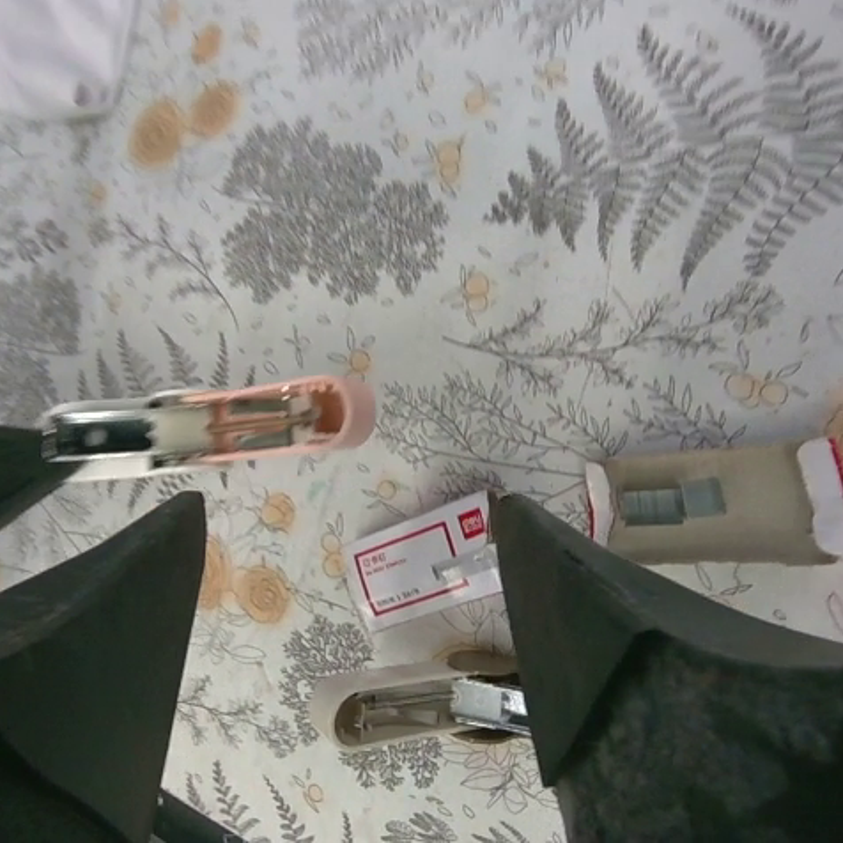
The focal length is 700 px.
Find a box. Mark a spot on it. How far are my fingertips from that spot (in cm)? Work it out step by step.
Where the fingertips would meet: pixel (350, 512), depth ≈ 14.9 cm
Box: pixel (427, 564), depth ≈ 27.0 cm
Ahead = object depth − fingertip depth = 27.0 − 14.9 = 12.1 cm
Right of the fingertips ≈ 3.0 cm
Down from the fingertips ≈ 3.5 cm
Total distance = √(ahead² + right² + down²) = √(12.1² + 3.0² + 3.5²) = 12.9 cm
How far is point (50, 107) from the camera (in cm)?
39.7
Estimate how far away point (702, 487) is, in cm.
23.8
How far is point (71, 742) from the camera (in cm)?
8.0
